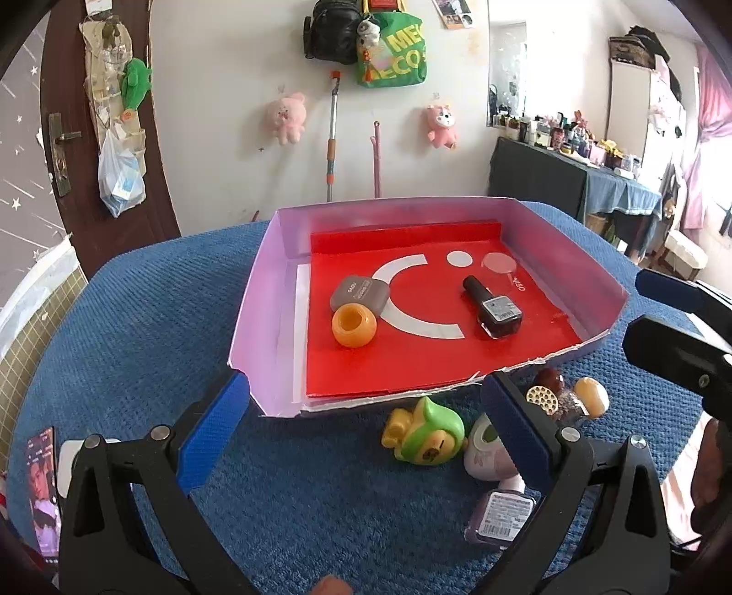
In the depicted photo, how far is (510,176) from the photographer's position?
1.32 metres

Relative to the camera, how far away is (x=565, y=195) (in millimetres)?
993

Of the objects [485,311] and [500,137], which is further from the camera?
[500,137]

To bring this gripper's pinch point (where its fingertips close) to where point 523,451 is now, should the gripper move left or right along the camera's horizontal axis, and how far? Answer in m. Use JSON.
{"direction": "right", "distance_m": 0.052}

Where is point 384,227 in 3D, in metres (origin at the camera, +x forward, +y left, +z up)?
(0.339, -0.027, 0.080)

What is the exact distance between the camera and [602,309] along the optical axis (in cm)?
20.4

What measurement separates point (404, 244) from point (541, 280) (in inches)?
7.15

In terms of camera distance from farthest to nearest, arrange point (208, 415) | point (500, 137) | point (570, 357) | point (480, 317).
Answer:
1. point (500, 137)
2. point (480, 317)
3. point (570, 357)
4. point (208, 415)

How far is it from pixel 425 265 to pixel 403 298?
0.07m

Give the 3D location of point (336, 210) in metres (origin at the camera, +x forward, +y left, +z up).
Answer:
(0.318, 0.031, 0.096)

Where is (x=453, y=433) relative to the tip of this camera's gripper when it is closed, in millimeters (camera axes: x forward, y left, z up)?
(9, -51, -44)

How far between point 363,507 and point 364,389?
0.286ft

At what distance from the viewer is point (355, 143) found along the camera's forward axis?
4.090ft

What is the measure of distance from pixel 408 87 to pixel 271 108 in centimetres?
67.1

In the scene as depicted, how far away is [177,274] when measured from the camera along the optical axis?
33.3cm

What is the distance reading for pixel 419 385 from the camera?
19.9cm

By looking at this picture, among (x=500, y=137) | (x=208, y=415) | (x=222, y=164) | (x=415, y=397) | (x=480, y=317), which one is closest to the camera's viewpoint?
(x=208, y=415)

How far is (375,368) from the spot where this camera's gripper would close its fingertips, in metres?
0.09

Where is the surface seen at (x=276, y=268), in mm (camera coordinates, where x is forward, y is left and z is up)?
(282, 89, 25)

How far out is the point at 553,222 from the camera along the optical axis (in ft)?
1.48

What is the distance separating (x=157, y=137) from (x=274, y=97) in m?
0.62

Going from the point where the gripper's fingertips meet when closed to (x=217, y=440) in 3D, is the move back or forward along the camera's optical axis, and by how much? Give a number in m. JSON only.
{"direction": "back", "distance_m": 0.054}

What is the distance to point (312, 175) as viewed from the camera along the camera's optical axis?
4.270ft

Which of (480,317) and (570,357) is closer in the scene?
(570,357)

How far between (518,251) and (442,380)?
0.788ft

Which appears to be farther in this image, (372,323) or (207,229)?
(207,229)

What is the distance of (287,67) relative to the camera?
952mm
